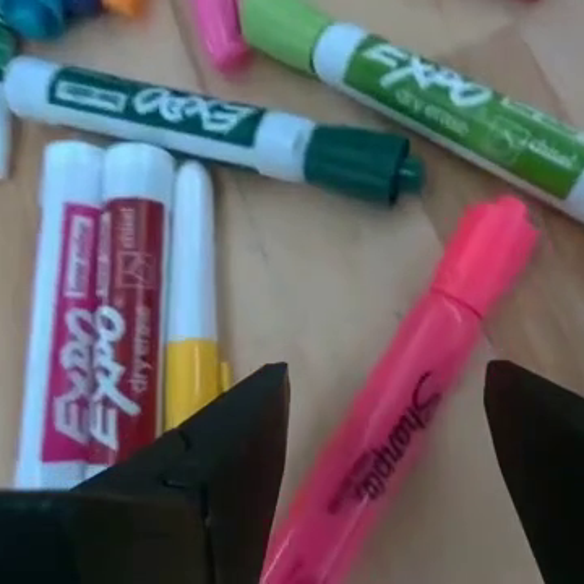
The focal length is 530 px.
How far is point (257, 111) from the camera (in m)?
0.136
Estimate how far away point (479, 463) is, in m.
0.121
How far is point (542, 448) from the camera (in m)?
0.083
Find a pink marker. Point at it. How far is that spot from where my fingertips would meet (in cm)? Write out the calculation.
Where the fingertips would meet: pixel (392, 388), depth ≈ 11.0 cm
Pink marker: pixel (409, 404), depth ≈ 11.5 cm
Ahead = object depth - fingertip depth = 11.5 - 11.0 = 0.5 cm
Right of the fingertips ≈ 0.4 cm
Down from the fingertips ≈ 0.5 cm
Straight-line distance = √(ahead² + right² + down²) = √(0.5² + 0.4² + 0.5²) = 0.8 cm
